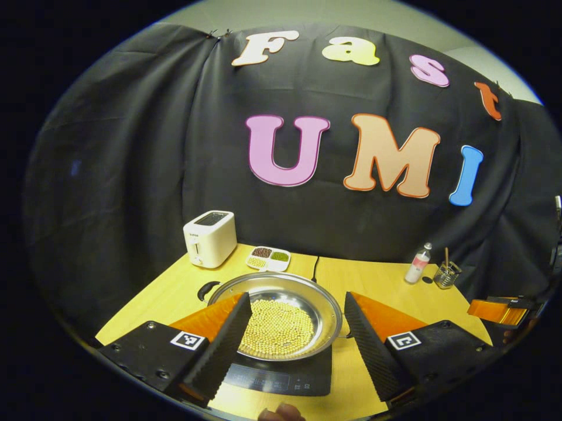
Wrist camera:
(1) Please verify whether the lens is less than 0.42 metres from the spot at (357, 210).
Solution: no
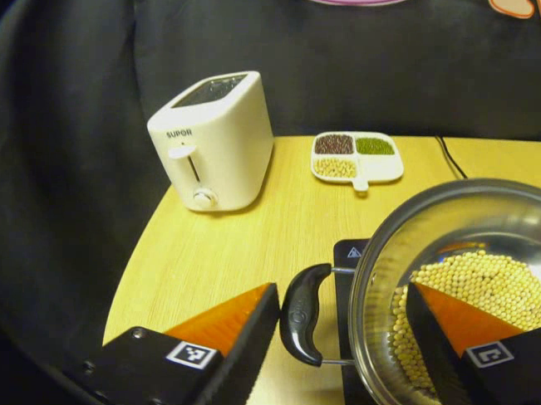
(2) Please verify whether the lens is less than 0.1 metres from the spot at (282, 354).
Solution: no
